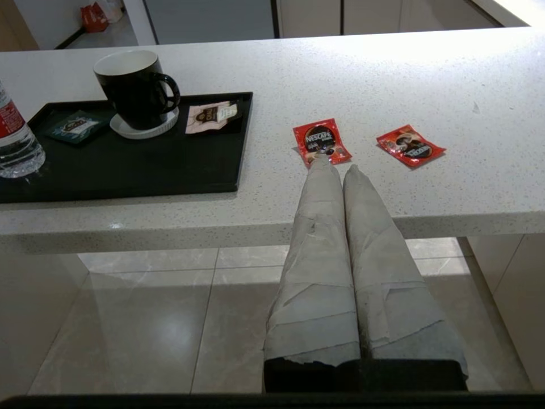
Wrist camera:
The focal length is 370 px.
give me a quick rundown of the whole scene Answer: A pale speckled counter runs across the view, with a black tray on the left carrying a dark mug and a couple of packets, and a clear plastic bottle at the left edge. Two red sachets lie on the counter to the right of the tray, and two pale wrapped gripper fingers reach in from below toward one of them. Shiny floor tiles show below the counter, with cabinets behind it.
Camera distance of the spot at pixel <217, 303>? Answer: 1.352 meters
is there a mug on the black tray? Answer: Yes, a mug is sitting on the black tray.
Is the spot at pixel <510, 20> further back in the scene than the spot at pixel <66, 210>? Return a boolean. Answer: True
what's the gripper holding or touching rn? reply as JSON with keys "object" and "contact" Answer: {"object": "red sachet", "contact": "fingertips at its lower edge, grip not clear"}
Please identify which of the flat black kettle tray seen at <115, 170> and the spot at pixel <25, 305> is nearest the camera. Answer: The flat black kettle tray seen at <115, 170>
